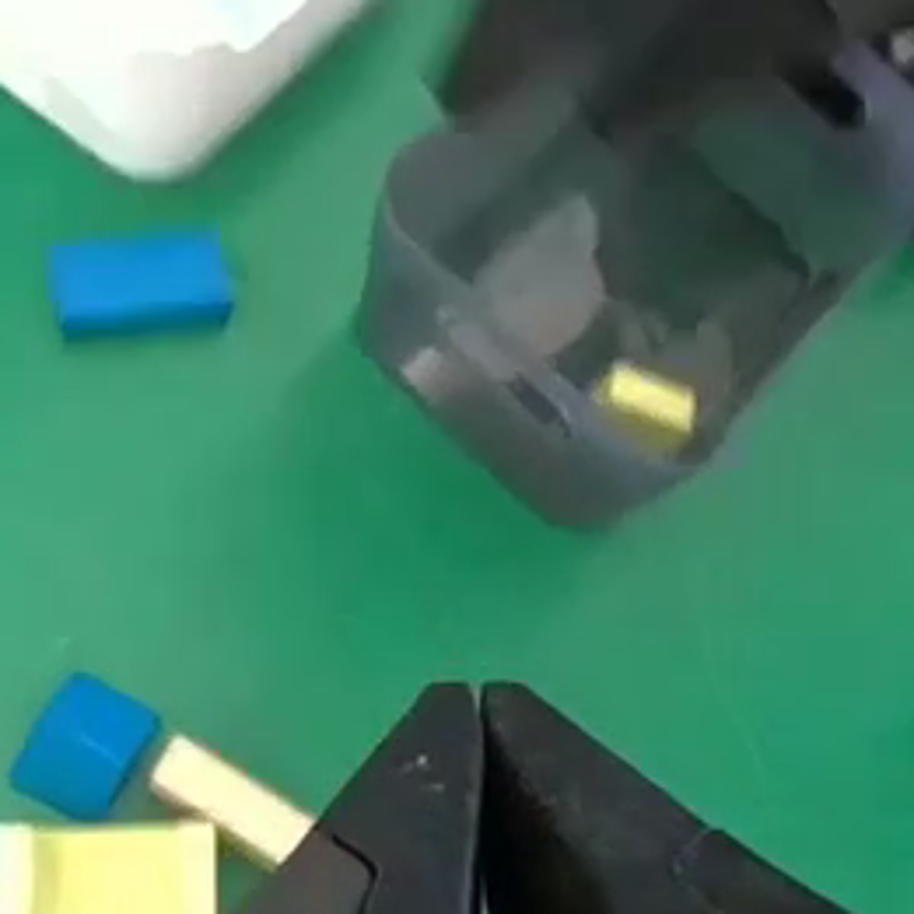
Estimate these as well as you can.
the blue block at [92, 733] width across: 0.031 m.
real distance the blue block at [92, 733] to the yellow block at [99, 884]: 0.043 m.
